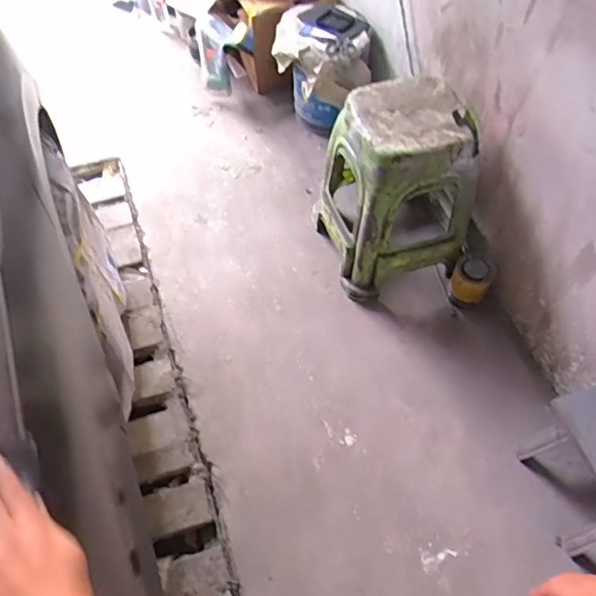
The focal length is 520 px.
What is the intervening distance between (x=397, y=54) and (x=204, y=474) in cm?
153.0

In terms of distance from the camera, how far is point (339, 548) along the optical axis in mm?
1251

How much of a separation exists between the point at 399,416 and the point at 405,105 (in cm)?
82.6

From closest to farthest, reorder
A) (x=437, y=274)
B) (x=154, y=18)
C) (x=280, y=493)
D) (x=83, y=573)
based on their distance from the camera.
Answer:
1. (x=83, y=573)
2. (x=280, y=493)
3. (x=437, y=274)
4. (x=154, y=18)

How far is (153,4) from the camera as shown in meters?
2.496

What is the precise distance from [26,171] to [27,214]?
0.259 ft

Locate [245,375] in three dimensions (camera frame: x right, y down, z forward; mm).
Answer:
(-148, 219, 1463)

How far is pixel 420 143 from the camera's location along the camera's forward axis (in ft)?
4.109

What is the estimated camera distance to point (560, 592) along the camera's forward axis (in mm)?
562

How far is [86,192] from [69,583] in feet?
6.002

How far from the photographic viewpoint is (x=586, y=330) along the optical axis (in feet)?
4.279

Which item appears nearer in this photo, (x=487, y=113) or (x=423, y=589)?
(x=423, y=589)

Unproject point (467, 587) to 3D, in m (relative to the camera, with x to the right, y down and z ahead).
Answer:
(0.397, 0.679, 1.212)

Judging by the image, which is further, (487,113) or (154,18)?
(154,18)

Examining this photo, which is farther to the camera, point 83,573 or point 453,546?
point 453,546

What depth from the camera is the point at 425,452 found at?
4.446 ft

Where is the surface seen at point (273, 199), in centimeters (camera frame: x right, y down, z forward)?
(-9.1, -36.5, 190.3)

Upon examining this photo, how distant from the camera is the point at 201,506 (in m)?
1.354

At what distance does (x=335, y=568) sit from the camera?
1227 mm

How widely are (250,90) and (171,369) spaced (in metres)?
1.373

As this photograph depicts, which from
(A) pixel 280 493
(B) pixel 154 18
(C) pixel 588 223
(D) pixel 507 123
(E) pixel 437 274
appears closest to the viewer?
(C) pixel 588 223

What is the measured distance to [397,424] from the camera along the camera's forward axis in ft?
4.583

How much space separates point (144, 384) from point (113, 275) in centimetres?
32.9
